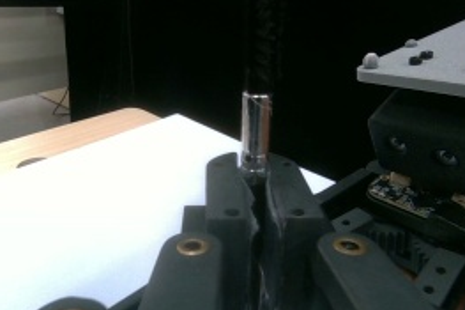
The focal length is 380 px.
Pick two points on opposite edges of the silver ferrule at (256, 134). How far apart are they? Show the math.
True size ≈ 2.1 cm
Endpoints: (255, 178), (257, 94)
Apparent size = √((257 - 255)² + (178 - 94)²) = 84 px
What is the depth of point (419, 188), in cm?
16.7
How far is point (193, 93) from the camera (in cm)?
141.9
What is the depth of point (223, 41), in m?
1.26
